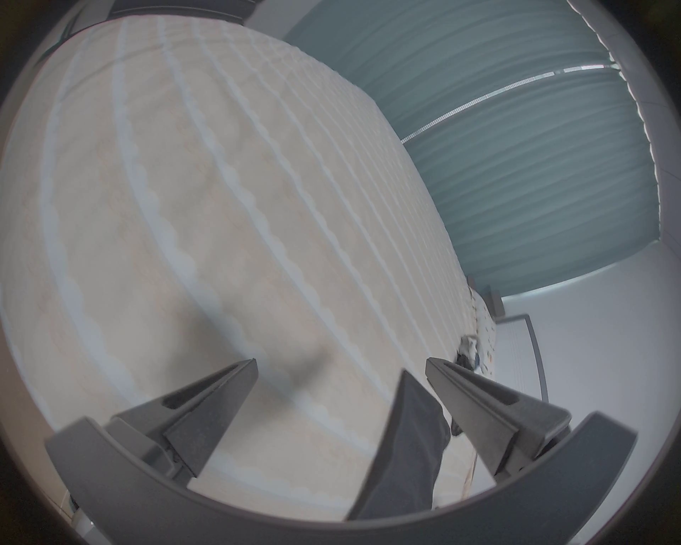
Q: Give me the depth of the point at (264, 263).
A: Roughly 0.153 metres.
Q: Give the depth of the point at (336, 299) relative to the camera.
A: That's 0.205 metres.
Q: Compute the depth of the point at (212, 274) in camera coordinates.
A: It's about 0.118 metres away.
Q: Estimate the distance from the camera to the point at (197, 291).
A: Roughly 0.107 metres.
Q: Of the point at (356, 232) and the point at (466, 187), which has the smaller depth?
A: The point at (356, 232) is nearer the lens.
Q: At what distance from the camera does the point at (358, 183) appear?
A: Roughly 0.325 metres.
